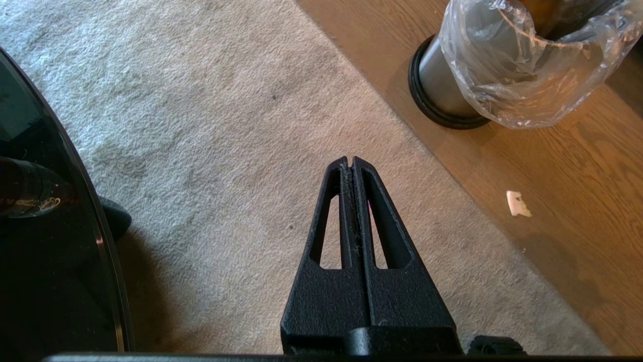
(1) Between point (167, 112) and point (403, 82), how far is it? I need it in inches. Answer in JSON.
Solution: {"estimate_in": 20.9}
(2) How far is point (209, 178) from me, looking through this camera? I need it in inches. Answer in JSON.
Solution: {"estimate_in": 27.6}
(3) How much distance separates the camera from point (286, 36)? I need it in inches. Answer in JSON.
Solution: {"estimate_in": 29.7}
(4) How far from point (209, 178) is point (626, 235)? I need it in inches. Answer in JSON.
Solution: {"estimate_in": 35.5}
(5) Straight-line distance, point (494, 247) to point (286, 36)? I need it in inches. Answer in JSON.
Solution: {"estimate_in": 25.7}
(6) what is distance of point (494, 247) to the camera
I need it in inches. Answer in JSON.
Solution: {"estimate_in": 27.3}
